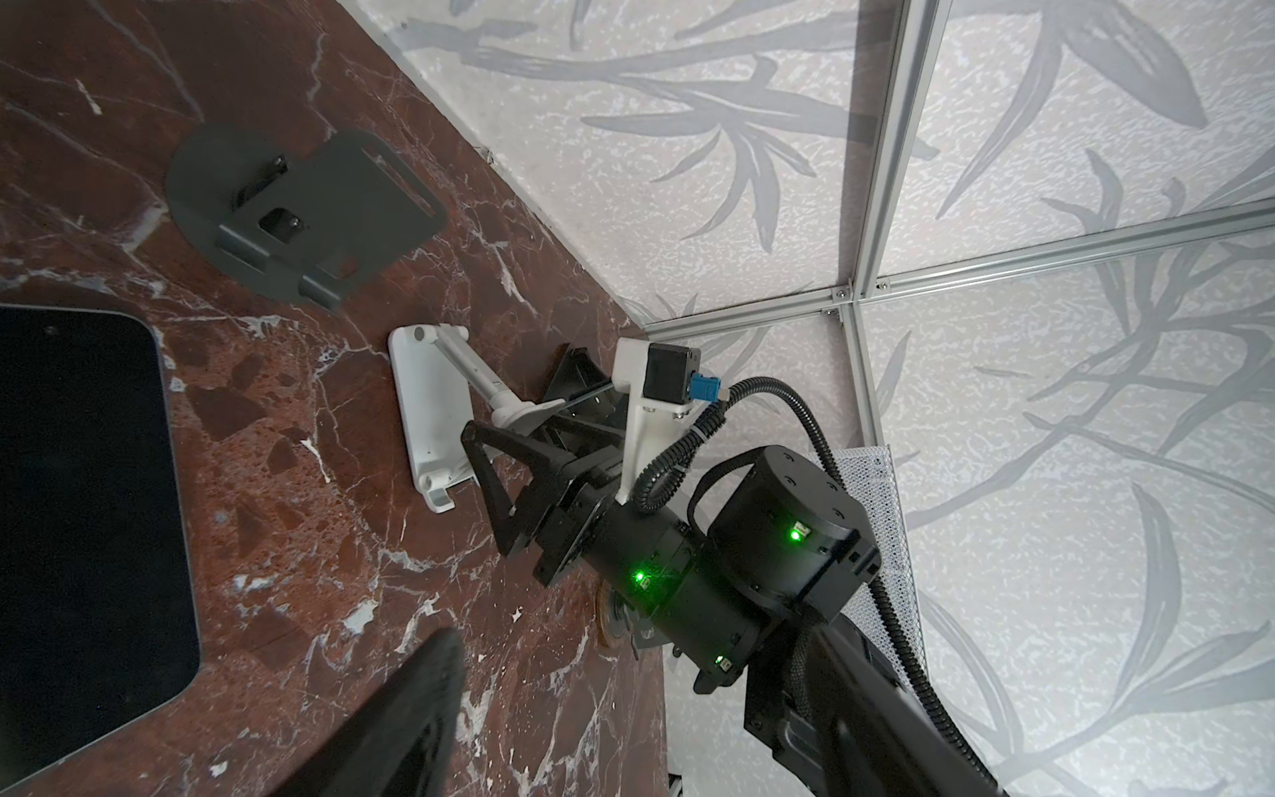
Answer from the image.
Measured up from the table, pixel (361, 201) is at 79 mm.
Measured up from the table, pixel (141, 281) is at 0 mm.
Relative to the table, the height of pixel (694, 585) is 193 mm.
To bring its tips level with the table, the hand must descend 220 mm.
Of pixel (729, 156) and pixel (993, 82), pixel (729, 156) is lower.
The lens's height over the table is 259 mm.
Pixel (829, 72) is 319 mm above the table.
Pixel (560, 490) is 134 mm above the table.
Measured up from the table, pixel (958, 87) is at 438 mm.
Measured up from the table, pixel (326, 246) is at 50 mm.
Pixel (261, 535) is 0 mm above the table.
